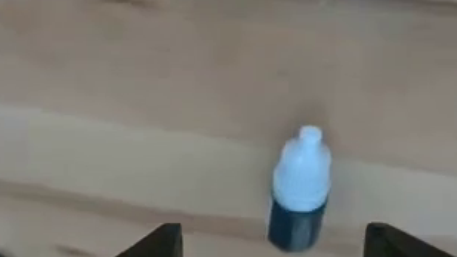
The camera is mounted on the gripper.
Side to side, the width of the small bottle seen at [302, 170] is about 0.7in.
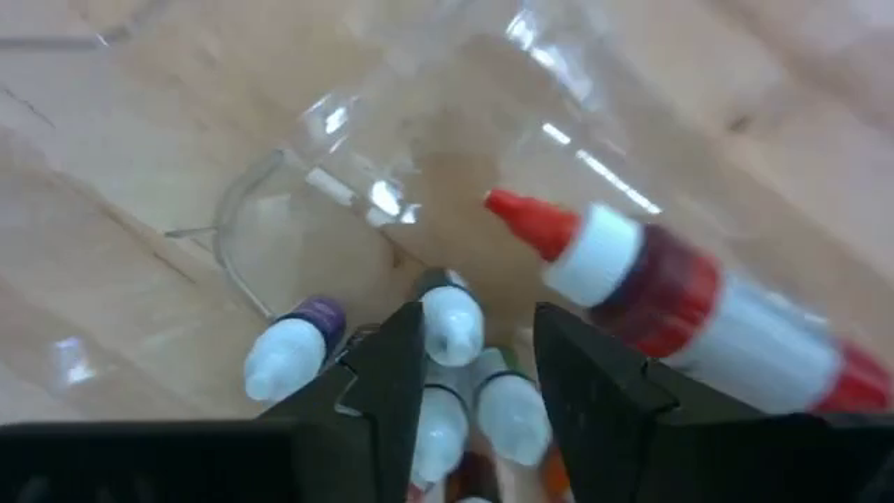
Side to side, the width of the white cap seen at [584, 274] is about 0.6in.
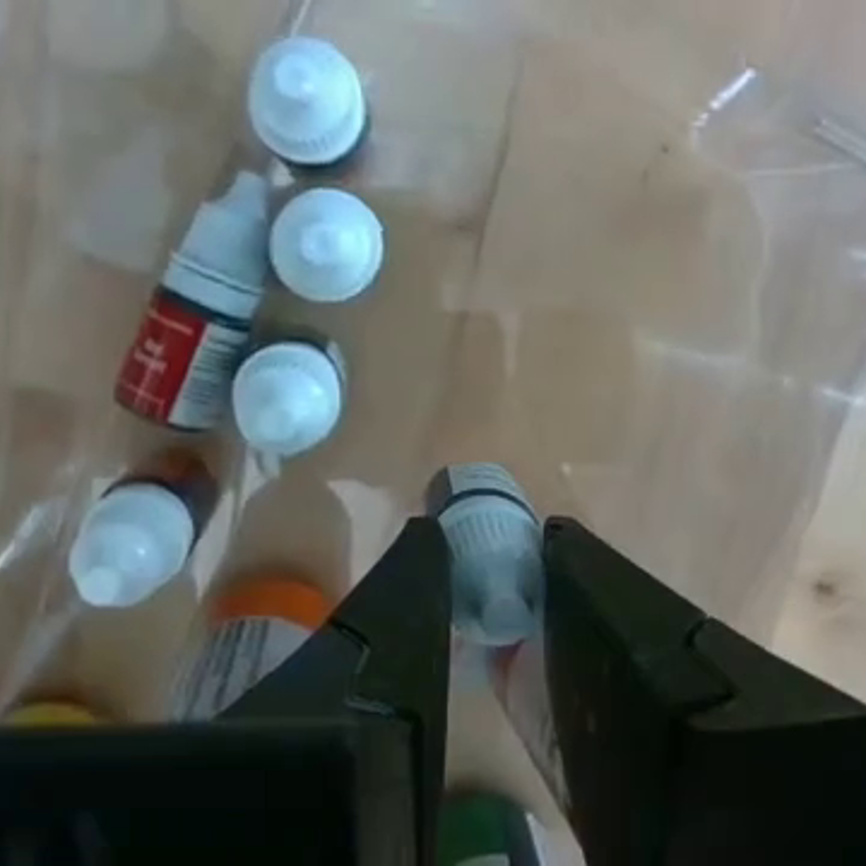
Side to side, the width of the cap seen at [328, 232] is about 0.7in.
